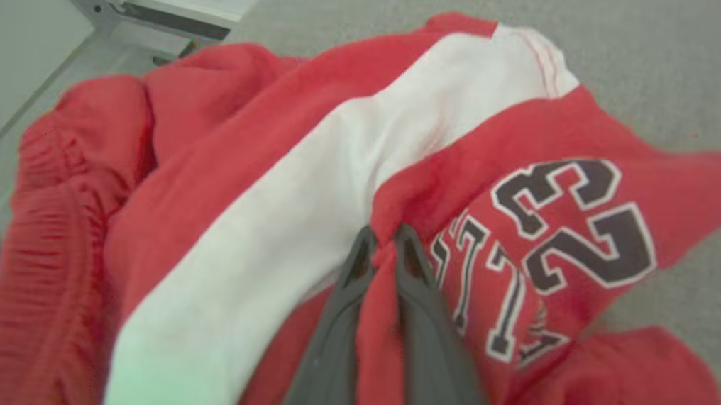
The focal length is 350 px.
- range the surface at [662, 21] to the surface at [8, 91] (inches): 32
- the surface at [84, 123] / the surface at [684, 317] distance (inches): 9
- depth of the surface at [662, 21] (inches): 7
